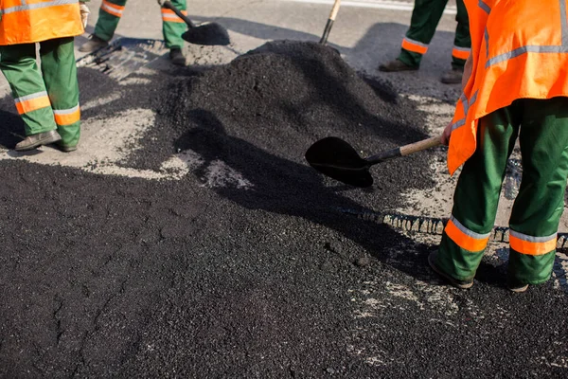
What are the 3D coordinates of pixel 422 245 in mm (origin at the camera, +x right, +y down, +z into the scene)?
(808, 328, 3434)

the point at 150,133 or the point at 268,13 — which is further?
the point at 268,13

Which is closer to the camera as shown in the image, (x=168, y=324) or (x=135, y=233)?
(x=168, y=324)

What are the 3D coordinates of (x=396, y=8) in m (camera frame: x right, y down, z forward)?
(1.48, -2.39, 7.78)

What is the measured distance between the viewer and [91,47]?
6043 millimetres

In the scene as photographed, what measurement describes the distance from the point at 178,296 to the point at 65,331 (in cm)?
54

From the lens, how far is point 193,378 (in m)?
2.53

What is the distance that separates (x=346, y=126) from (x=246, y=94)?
84 cm

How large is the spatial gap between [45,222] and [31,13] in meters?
1.36

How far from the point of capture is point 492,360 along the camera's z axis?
2676mm

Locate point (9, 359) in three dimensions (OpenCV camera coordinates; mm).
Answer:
(-1200, 744, 2582)

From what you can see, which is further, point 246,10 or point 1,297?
point 246,10

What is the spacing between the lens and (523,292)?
3.07 metres

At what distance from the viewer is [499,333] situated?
9.25 feet

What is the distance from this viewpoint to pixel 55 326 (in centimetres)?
275

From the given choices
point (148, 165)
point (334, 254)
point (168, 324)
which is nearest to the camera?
point (168, 324)

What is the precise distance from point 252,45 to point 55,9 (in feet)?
9.42

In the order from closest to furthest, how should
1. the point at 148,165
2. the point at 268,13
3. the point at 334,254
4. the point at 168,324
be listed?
1. the point at 168,324
2. the point at 334,254
3. the point at 148,165
4. the point at 268,13

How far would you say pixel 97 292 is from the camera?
296 centimetres

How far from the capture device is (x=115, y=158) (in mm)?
4266

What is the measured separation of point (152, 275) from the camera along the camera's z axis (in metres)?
3.08

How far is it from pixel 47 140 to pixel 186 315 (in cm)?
202

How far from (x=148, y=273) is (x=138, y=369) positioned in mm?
639
